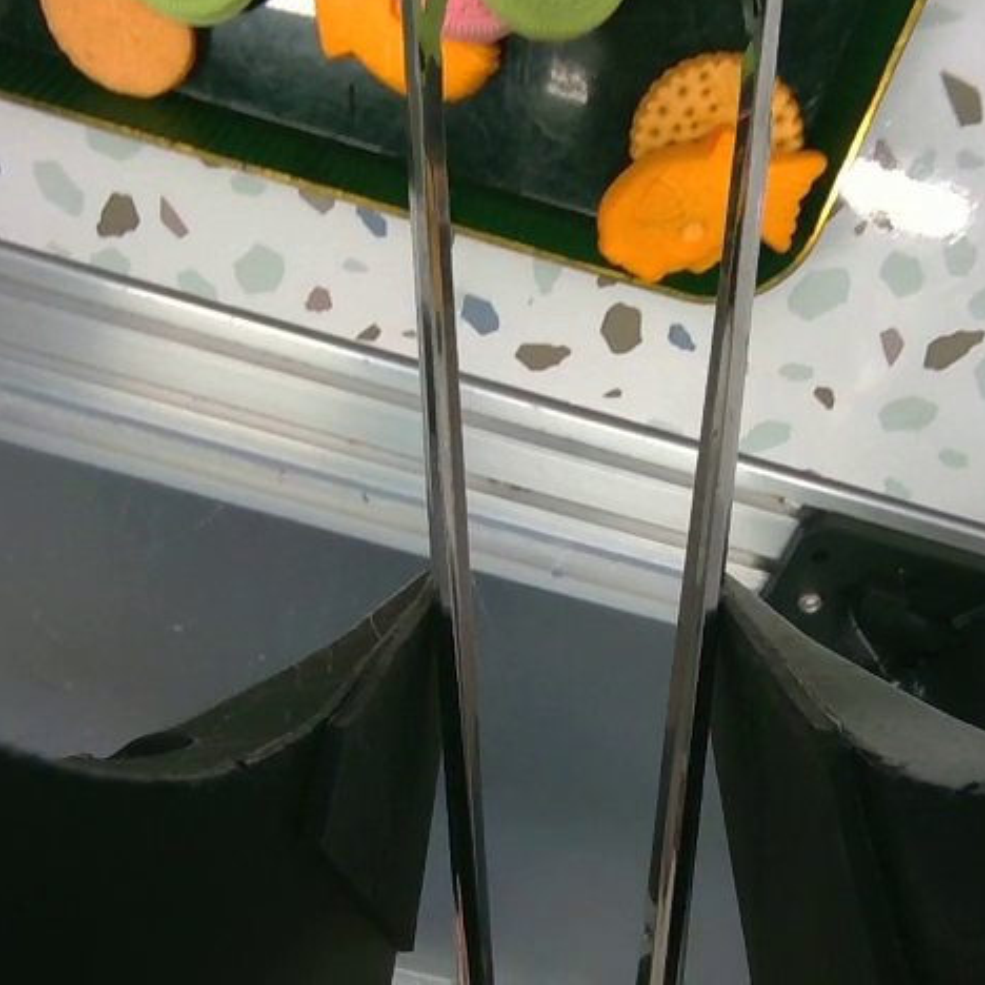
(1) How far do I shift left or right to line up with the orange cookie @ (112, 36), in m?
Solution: About 0.13 m to the left.
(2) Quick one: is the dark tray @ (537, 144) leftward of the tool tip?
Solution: yep
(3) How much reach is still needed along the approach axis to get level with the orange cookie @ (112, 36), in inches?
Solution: Something like 7 in.
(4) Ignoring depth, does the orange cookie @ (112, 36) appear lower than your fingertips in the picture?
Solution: Nope.
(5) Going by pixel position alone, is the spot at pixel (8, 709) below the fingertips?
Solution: Yep.
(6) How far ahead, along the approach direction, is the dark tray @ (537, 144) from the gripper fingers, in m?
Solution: Still 0.16 m.
